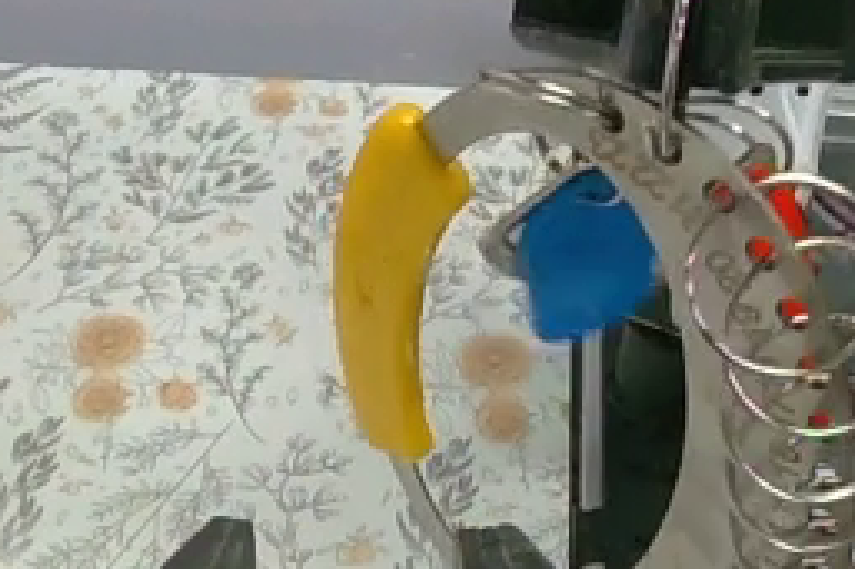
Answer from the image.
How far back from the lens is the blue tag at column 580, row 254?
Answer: The depth is 0.150 m.
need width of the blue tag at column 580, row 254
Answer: Probably around 0.015 m.
